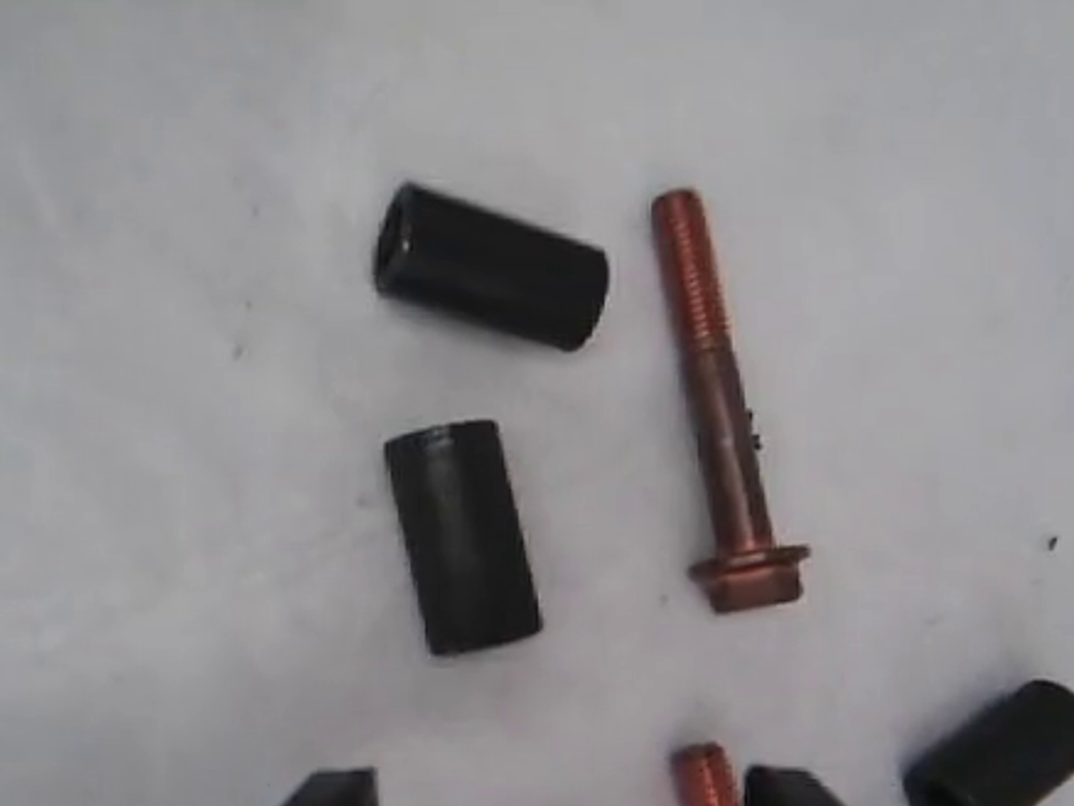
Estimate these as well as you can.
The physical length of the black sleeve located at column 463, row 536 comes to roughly 3.2 cm.
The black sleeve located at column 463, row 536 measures 1.7 cm across.
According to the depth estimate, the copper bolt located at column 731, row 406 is 19.4 cm from the camera.
